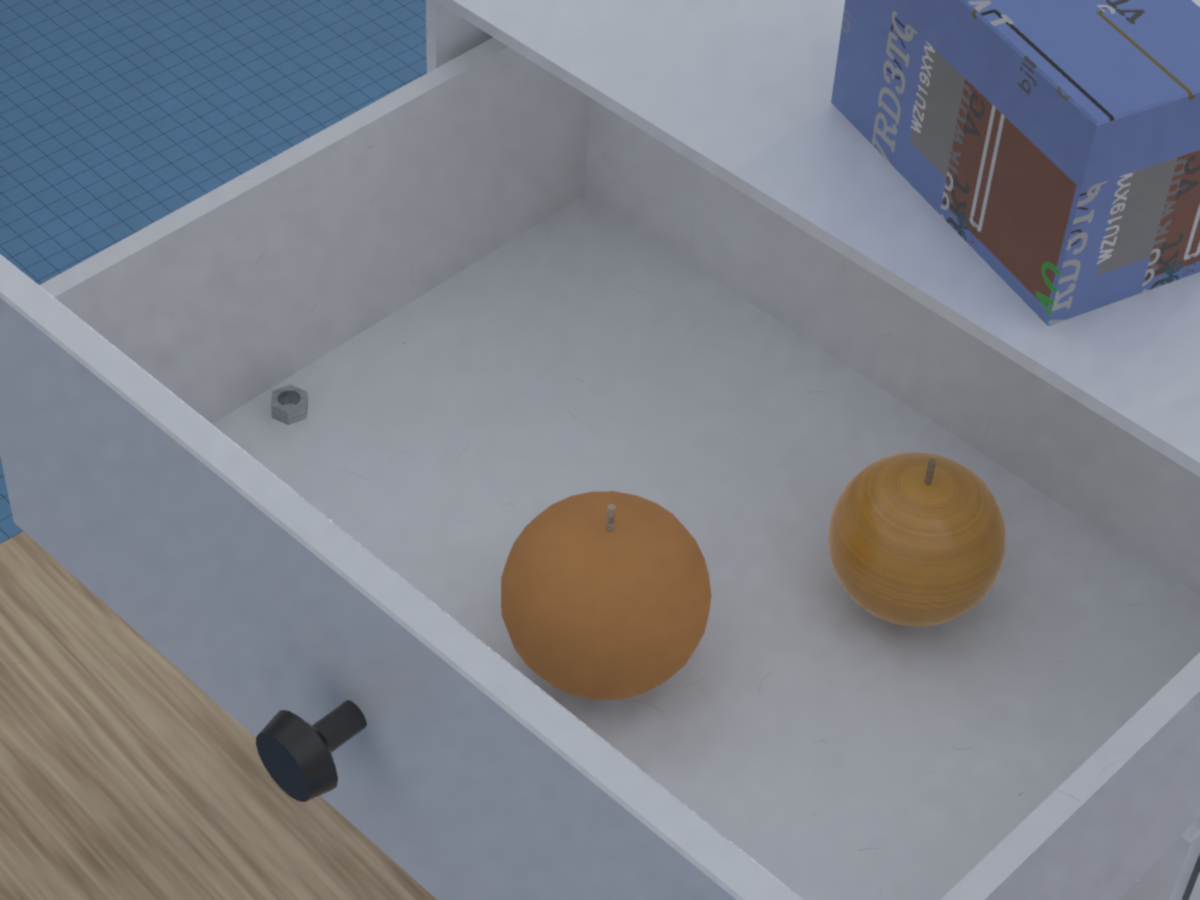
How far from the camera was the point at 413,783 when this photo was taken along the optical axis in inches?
26.50

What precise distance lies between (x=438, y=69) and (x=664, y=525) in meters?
0.210

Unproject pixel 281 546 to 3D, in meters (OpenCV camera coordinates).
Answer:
(-0.091, 0.027, 0.656)

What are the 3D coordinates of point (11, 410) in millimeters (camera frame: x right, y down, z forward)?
(-193, -13, 754)

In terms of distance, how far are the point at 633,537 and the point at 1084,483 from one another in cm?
18.6

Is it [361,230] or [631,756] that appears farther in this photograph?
[361,230]

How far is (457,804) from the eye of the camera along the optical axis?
0.658 m

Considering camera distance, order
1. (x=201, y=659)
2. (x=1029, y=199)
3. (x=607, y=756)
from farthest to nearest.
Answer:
(x=201, y=659)
(x=1029, y=199)
(x=607, y=756)

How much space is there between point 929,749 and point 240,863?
39.1 cm

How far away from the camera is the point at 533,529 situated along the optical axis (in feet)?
2.424

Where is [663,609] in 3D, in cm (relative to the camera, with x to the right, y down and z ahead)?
(2.0, 5.0, 72.2)

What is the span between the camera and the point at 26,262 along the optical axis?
2.370 metres

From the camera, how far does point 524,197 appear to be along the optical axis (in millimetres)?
914

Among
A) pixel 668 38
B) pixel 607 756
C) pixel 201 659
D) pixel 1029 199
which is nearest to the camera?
pixel 607 756

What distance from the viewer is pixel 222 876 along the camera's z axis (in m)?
1.018

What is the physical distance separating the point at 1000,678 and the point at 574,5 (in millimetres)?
280

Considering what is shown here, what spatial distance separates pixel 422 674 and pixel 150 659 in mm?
501

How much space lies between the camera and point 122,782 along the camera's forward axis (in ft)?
3.449

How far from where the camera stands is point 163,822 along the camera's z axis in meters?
1.037

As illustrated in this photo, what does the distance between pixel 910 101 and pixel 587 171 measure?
222 mm

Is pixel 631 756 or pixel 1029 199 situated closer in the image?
pixel 1029 199

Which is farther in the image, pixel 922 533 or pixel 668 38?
pixel 668 38

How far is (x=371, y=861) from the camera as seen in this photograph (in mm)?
1027
